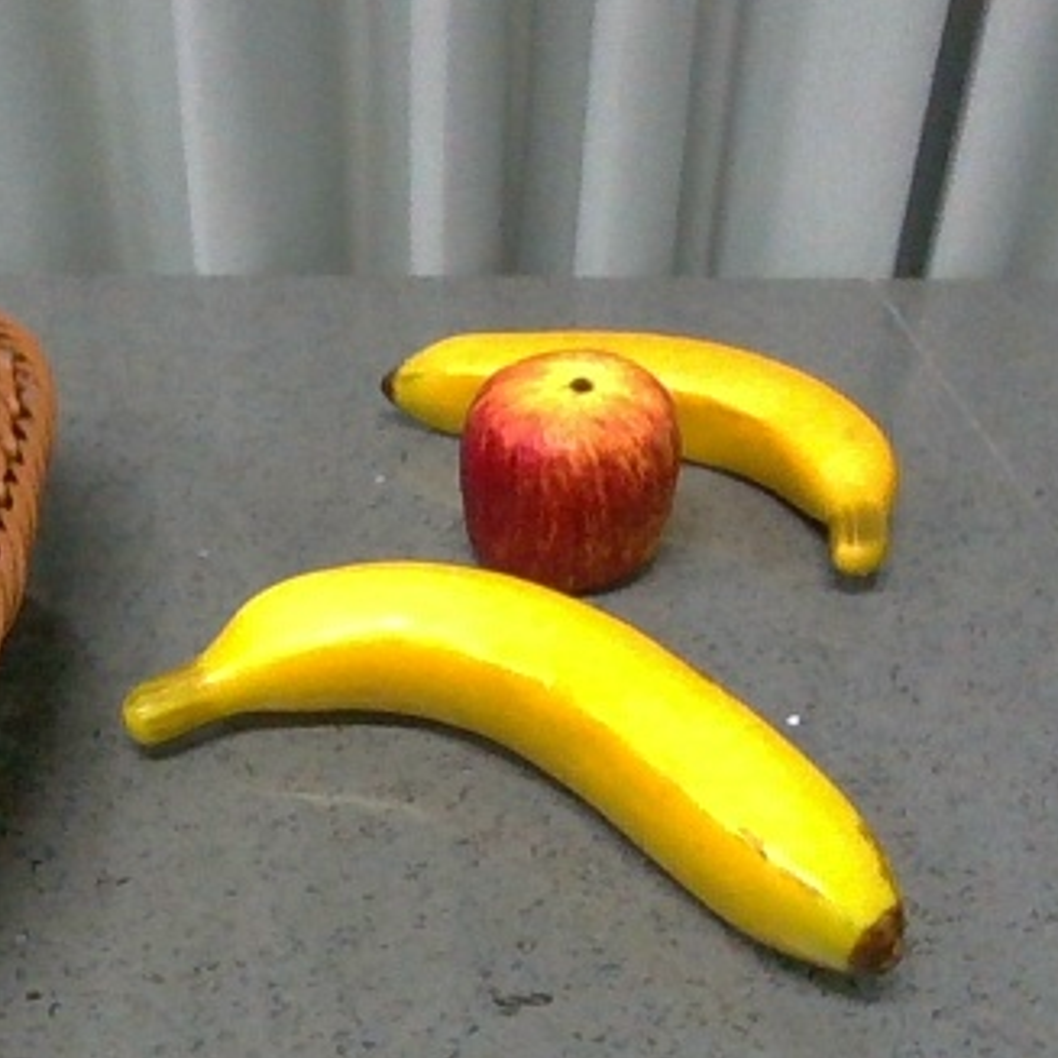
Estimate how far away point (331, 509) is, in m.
0.446
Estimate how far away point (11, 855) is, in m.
0.311
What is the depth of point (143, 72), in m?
0.618
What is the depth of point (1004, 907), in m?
0.294
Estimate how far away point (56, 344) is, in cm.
56.3
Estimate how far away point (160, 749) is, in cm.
33.6
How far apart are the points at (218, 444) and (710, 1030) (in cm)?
30.1
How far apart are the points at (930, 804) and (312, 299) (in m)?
0.394
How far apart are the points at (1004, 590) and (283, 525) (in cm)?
23.8
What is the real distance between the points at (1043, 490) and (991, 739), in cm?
15.5
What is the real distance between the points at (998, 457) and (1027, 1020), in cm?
27.0
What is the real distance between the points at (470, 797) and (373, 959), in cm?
5.8
